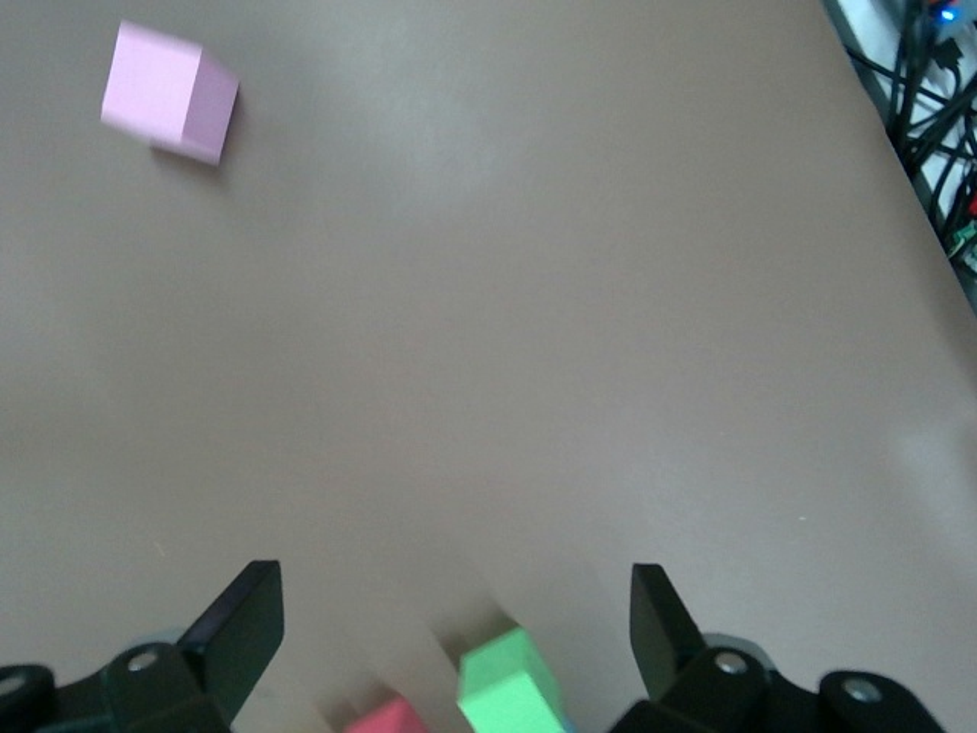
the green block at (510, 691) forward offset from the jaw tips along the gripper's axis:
10.4 inches
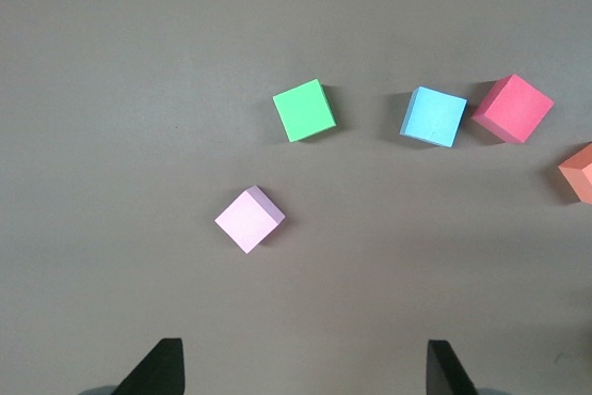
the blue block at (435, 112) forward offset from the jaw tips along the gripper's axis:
14.0 inches
